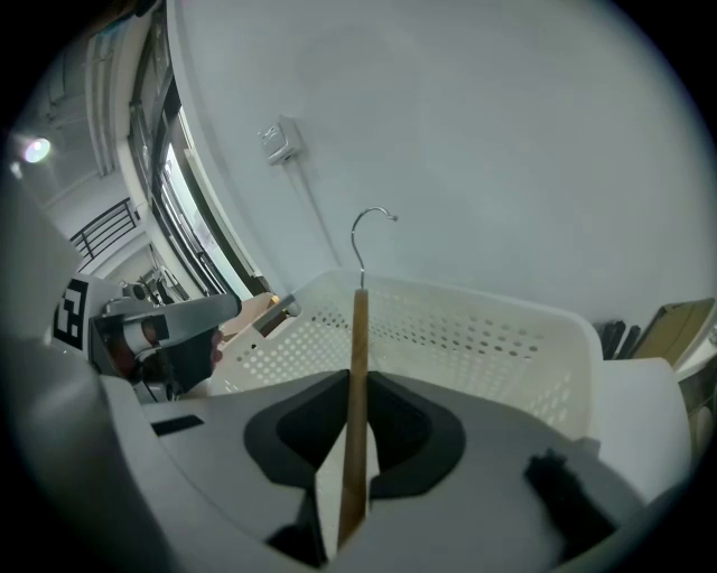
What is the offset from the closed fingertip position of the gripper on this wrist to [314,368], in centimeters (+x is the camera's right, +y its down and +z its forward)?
(-8.0, 10.7, 19.7)

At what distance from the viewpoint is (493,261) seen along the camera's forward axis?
0.928 ft

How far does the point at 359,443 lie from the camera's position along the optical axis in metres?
0.080

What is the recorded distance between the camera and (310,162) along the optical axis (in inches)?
12.49

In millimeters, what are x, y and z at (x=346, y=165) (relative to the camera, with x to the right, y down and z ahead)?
(-24, -243, 295)

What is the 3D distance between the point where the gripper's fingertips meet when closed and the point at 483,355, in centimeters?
15.8

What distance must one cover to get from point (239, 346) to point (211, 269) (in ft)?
6.940

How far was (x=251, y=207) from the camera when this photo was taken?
1.493 feet

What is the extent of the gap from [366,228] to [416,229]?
10.9 centimetres

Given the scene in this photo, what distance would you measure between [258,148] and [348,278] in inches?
16.56

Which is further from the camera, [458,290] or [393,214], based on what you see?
[393,214]

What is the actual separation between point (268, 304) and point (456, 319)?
2.219 feet

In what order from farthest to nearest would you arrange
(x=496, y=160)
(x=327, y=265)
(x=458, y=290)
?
(x=327, y=265) > (x=496, y=160) > (x=458, y=290)

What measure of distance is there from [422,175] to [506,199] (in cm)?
15.1

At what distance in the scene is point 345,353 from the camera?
1.155ft

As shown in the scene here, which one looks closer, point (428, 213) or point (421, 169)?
point (421, 169)

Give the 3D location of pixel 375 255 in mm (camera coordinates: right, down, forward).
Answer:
(41, -75, 403)

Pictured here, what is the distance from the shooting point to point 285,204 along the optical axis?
1.344 feet

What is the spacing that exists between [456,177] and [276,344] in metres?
0.409

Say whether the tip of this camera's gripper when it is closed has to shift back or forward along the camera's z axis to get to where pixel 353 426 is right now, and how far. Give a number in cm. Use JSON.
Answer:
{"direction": "back", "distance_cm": 1.9}

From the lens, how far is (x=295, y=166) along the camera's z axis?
1.082 ft

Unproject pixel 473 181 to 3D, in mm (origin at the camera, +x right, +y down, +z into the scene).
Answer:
(190, -174, 223)

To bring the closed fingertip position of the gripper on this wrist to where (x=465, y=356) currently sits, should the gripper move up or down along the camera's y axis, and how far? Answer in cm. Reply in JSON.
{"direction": "down", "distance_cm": 3.3}

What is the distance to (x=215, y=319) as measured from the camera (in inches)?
4.96

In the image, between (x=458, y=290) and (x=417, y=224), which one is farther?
(x=417, y=224)

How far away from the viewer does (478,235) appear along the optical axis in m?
0.271

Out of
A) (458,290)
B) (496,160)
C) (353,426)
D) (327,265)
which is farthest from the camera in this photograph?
(327,265)
